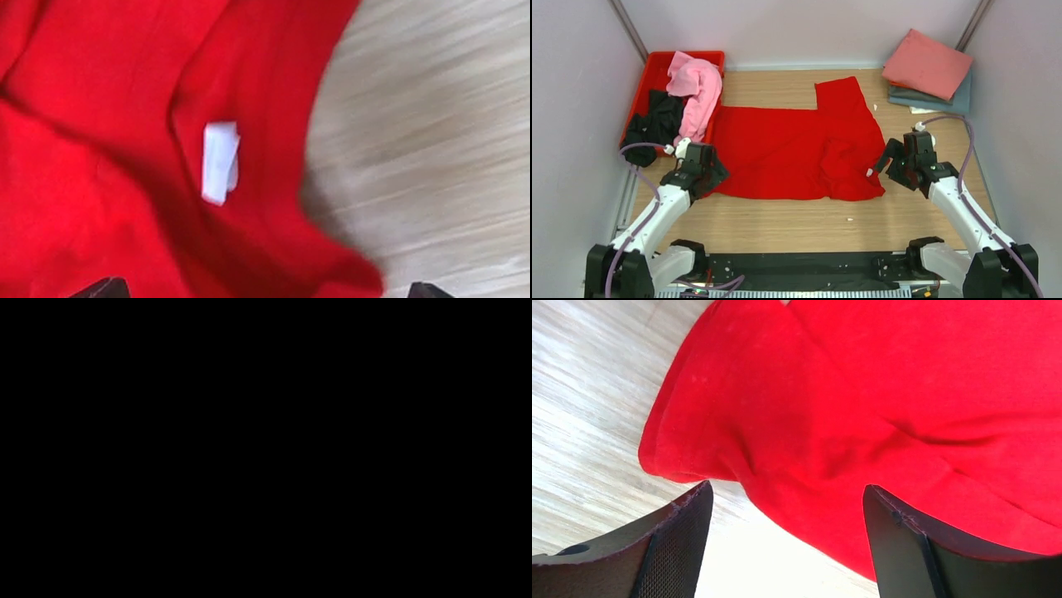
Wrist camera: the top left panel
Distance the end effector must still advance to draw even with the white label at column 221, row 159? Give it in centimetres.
Approximately 6.8 centimetres
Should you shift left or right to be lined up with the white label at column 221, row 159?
Left
